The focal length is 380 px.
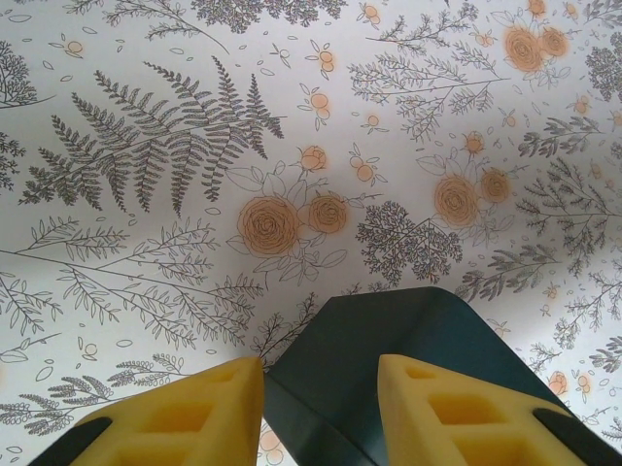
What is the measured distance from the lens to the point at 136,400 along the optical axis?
0.069 metres

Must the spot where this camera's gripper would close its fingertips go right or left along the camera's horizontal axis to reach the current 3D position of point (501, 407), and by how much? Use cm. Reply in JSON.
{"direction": "right", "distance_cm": 3.0}

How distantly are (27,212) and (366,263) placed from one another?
204 millimetres

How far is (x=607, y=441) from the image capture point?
295 millimetres

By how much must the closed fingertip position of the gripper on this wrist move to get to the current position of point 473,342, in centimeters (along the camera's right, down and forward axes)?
(5.4, 0.4, 3.8)

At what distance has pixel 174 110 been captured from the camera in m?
0.240

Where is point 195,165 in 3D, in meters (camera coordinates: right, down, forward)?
(-0.075, -0.043, 0.238)

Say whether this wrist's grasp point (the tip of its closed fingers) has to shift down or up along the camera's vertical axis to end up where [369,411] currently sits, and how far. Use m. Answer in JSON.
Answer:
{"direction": "down", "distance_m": 0.021}

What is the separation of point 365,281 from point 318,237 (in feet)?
0.146

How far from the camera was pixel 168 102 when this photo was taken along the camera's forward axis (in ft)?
0.787

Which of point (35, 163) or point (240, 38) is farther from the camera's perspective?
point (240, 38)

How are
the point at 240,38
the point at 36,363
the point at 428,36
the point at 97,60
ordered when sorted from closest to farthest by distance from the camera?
1. the point at 36,363
2. the point at 97,60
3. the point at 240,38
4. the point at 428,36

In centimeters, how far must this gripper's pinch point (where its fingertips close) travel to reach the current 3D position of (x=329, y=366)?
6.5

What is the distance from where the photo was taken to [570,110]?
0.349 metres

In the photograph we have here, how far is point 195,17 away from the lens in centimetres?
25.5

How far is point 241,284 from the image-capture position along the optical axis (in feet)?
0.766

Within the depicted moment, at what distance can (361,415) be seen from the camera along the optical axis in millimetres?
117

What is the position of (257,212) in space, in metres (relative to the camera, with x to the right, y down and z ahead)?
(-0.037, -0.014, 0.244)

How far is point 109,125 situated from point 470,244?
262 mm

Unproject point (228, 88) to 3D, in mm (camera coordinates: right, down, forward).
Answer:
(-57, -97, 253)

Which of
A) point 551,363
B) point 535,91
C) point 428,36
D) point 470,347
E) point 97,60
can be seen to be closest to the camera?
point 470,347

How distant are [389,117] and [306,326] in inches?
6.60

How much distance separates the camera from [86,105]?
22.5 centimetres

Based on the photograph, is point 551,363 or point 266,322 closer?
point 266,322

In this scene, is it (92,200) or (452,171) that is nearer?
(92,200)

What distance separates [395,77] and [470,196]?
111mm

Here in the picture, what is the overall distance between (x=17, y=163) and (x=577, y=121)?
0.438m
